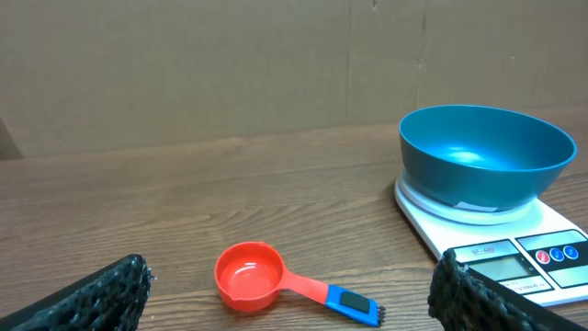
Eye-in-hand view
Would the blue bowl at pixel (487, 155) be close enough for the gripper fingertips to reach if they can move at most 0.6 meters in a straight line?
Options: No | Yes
Yes
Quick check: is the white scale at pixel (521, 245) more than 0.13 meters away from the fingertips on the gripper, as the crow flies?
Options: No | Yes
Yes
